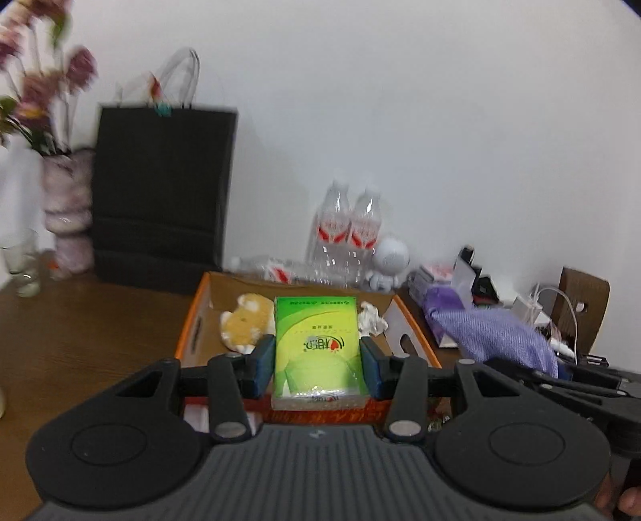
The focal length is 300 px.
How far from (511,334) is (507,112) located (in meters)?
0.649

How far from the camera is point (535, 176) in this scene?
639mm

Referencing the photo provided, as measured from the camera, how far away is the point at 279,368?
138 mm

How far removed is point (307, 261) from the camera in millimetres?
643

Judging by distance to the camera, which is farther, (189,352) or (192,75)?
(192,75)

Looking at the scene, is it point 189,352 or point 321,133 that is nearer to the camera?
point 189,352

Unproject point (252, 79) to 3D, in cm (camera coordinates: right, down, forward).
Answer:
(-12.4, -35.3, 46.6)

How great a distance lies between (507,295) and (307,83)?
0.792 meters

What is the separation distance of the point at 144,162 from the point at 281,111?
26.6 cm

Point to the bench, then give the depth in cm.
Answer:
(80, 321), 36.9 cm

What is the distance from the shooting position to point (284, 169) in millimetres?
561

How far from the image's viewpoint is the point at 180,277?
50.0 cm

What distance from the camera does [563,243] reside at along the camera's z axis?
770mm

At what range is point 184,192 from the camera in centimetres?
43.7

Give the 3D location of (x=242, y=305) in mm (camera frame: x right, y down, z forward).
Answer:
(-114, 54, 433)

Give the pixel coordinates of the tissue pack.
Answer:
[317,341]

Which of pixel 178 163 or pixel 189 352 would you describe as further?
pixel 178 163

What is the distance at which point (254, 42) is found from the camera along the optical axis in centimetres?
42.9

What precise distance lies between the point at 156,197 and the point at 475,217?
0.703 m
